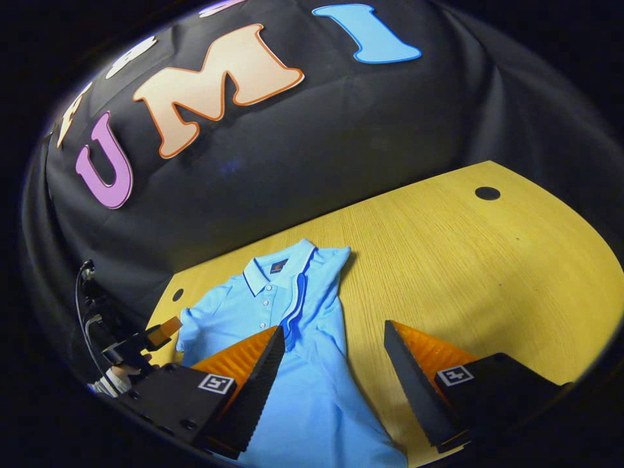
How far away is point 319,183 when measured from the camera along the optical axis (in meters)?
0.44

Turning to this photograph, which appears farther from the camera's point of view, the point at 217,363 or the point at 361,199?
the point at 361,199

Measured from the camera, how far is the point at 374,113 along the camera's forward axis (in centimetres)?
33.9

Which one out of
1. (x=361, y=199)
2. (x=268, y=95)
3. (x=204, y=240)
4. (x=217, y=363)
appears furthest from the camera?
(x=204, y=240)

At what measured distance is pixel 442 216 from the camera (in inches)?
12.49

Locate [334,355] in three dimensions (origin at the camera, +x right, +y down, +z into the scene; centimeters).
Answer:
(2.3, 16.0, 20.3)

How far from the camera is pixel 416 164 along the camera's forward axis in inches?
16.19

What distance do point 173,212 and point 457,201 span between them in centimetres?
66.4

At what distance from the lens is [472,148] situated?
0.37 meters

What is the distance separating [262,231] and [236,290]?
0.625 feet

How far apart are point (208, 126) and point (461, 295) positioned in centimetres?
54.4

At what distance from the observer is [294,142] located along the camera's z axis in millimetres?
380

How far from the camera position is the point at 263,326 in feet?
0.96

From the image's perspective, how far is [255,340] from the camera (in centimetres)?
11.7

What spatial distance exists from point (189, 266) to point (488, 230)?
31.09 inches

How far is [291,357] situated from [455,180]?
0.51 meters

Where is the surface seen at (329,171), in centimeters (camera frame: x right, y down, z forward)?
(3.6, -15.2, 42.2)

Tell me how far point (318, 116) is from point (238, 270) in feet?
1.39

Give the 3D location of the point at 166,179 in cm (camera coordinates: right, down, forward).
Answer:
(-35.4, -15.1, 39.4)

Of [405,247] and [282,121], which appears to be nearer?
[405,247]

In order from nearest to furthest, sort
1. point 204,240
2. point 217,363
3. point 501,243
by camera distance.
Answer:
point 217,363 → point 501,243 → point 204,240

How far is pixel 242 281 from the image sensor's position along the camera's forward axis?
1.356ft
